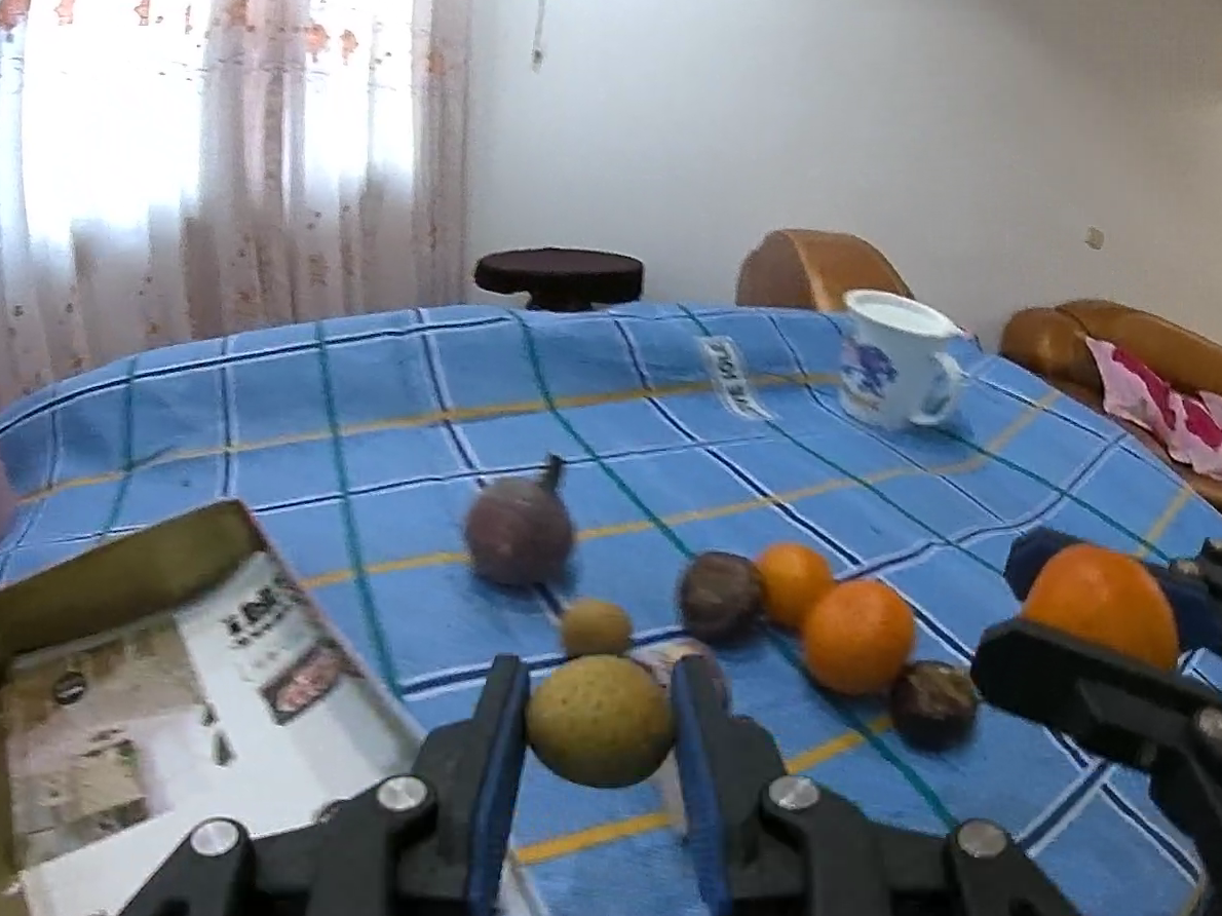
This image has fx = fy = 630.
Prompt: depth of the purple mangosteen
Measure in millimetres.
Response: 261 mm

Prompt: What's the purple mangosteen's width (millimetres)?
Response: 48 mm

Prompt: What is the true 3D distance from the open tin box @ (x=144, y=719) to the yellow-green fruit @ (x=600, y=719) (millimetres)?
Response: 201 mm

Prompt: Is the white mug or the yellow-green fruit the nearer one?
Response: the yellow-green fruit

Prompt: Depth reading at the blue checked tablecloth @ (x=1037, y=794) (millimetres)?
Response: 181 mm

